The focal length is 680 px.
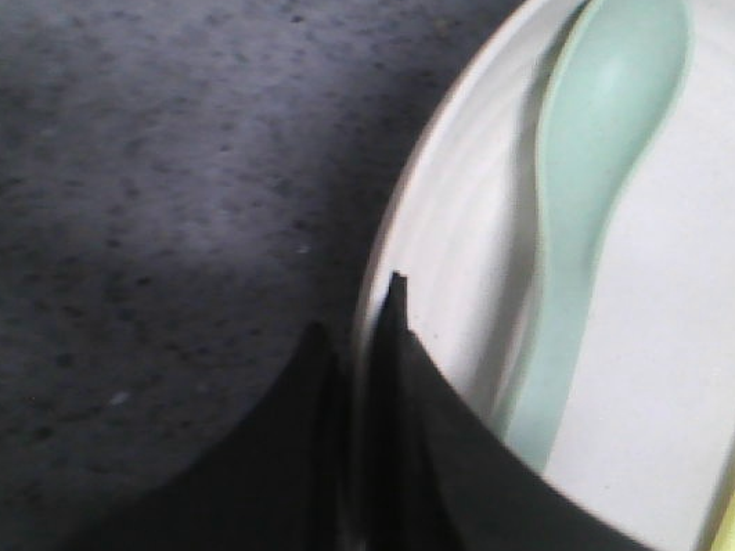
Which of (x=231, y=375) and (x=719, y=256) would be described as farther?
(x=719, y=256)

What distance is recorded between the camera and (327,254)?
165mm

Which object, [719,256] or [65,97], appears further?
[719,256]

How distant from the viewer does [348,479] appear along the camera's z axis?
0.393ft

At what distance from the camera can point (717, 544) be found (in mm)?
203

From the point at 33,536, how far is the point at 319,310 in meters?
0.071

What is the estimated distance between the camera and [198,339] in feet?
0.480

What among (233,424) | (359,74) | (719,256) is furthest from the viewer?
(719,256)

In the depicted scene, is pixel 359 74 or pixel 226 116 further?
pixel 359 74

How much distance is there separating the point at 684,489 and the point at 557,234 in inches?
3.43

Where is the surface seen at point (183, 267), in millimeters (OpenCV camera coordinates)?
(-39, -2, 145)

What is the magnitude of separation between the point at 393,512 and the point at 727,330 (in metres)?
0.149

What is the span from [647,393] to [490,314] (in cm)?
5.9

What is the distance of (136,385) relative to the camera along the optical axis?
0.139m

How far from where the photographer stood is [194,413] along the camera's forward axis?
0.476ft

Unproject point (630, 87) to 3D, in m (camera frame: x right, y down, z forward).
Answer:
(0.070, -0.050, 0.177)

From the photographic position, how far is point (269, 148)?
0.158 meters

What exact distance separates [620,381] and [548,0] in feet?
0.340

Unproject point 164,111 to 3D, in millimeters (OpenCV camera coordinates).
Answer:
(-44, -35, 144)

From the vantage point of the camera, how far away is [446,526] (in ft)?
0.226

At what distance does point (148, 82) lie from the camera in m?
0.142

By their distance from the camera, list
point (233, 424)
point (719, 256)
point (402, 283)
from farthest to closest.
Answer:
point (719, 256)
point (233, 424)
point (402, 283)

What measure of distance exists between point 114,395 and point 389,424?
0.200 ft
